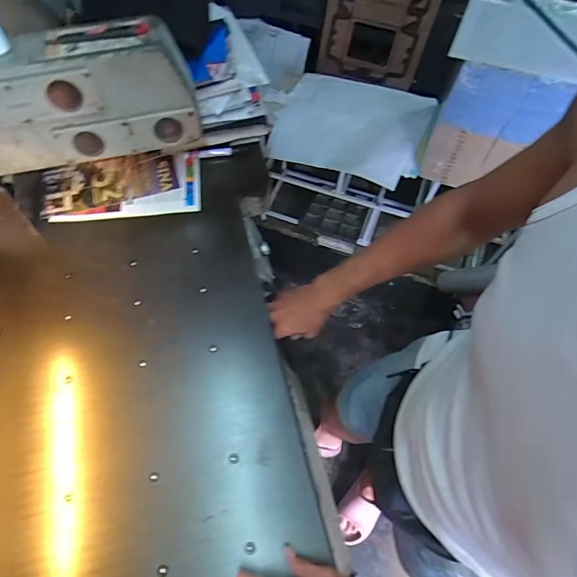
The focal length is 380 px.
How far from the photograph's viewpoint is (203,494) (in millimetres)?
518

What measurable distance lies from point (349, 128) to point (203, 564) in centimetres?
133.6

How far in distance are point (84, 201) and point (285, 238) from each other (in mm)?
1206

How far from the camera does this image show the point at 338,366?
5.170ft

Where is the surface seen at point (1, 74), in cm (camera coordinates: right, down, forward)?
(-40.2, -29.7, 52.0)

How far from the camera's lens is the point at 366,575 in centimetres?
121.2

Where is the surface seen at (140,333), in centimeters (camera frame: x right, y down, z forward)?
(-25.3, 7.7, 62.8)

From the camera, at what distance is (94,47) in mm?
548

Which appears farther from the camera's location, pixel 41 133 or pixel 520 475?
pixel 41 133

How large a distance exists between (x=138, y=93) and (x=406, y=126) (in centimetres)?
104.4

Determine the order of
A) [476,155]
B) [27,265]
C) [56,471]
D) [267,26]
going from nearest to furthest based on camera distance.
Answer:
1. [56,471]
2. [27,265]
3. [476,155]
4. [267,26]

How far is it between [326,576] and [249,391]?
25.8 cm

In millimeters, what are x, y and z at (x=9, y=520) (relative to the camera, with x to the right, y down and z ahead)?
(-388, 323, 484)

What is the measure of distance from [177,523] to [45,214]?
2.048ft

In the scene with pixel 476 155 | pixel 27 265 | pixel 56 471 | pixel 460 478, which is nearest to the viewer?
pixel 460 478

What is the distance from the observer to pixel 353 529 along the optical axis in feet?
4.08

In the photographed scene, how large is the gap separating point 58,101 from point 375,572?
4.936 ft

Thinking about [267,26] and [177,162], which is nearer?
[177,162]

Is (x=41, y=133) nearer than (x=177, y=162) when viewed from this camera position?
Yes

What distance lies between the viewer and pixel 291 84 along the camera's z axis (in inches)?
58.92

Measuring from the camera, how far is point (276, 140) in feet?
4.39

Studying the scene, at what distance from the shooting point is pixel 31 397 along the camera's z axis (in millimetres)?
572

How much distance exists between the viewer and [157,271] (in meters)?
0.70
